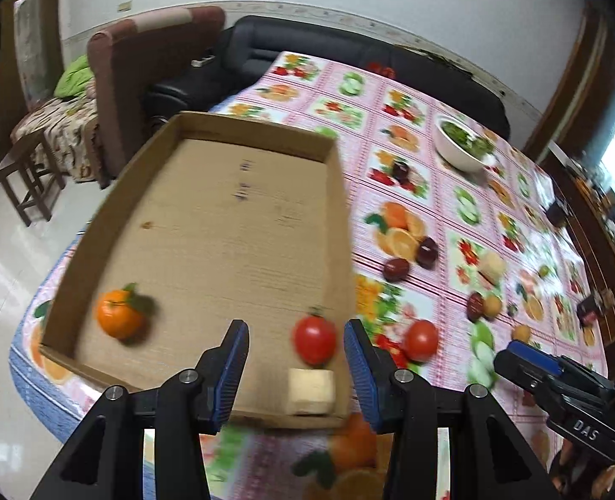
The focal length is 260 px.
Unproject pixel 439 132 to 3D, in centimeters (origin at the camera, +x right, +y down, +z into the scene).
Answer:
(23.7, -21.1, 39.2)

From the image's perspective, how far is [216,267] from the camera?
19.9 cm

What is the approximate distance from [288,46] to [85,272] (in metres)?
1.55

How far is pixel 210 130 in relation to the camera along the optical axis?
0.29m

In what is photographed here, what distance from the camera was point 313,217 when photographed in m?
0.26

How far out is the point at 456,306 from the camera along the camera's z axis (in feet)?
0.78

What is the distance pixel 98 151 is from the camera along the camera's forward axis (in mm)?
1021

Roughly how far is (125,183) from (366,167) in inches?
11.69

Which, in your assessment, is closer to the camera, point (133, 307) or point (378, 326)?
point (133, 307)

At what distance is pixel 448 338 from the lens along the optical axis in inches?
8.44

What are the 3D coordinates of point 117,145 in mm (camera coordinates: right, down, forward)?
(-979, -559, 1011)

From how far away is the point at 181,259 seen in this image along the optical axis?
0.643 feet

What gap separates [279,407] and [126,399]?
11.5cm

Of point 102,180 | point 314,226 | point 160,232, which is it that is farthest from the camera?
point 102,180

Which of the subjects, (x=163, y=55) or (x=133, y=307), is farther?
(x=163, y=55)

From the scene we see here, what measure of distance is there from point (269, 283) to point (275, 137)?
0.19 m

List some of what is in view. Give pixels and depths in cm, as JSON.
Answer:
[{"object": "tomato", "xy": [314, 340], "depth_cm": 15.8}, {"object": "cardboard box", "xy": [241, 150], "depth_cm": 29.9}]

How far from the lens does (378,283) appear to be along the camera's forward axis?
0.23m
